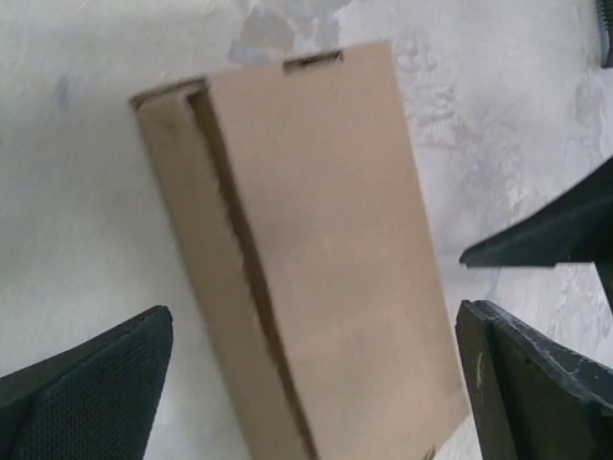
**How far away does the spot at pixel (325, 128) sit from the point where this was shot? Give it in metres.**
~0.187 metres

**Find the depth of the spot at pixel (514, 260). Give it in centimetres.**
~27.4 centimetres

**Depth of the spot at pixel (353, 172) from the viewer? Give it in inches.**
~7.8 inches

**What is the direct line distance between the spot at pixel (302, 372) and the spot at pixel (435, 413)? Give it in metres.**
~0.085 metres

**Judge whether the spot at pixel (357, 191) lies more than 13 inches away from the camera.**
No

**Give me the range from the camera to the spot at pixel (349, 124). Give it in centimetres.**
~19.6 centimetres

